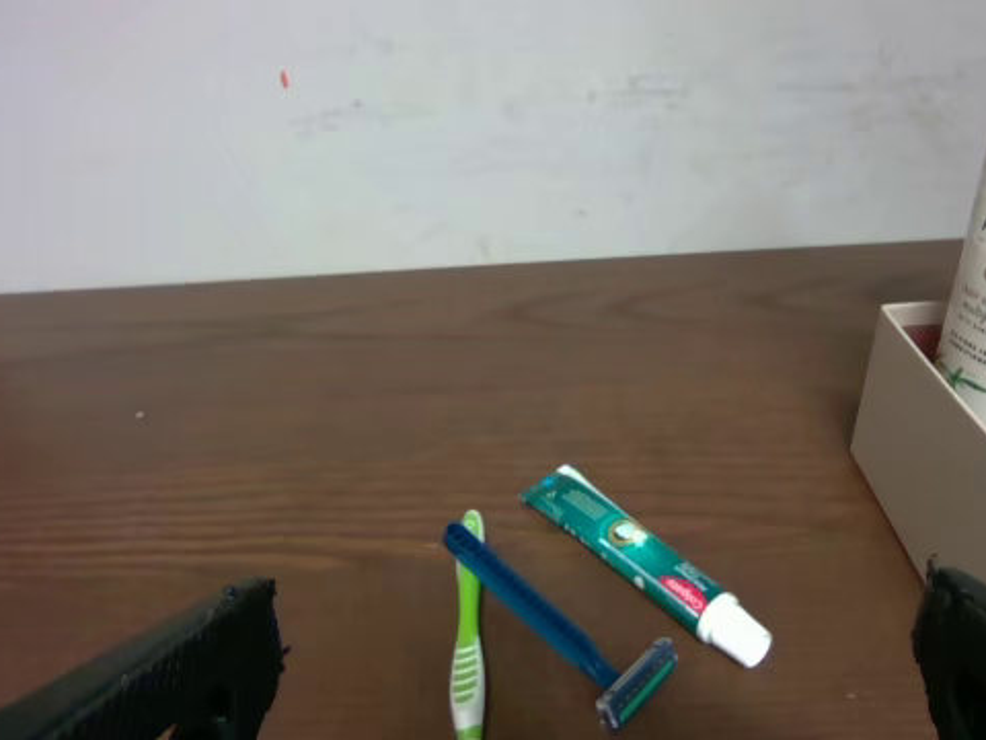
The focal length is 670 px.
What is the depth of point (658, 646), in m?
0.263
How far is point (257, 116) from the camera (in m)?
0.533
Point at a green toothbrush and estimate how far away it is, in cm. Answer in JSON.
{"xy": [467, 664], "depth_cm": 25.1}
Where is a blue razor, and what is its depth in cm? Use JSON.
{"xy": [627, 687], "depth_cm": 24.5}
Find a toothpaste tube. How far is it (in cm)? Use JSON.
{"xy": [567, 500], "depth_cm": 32.7}
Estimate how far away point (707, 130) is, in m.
0.555
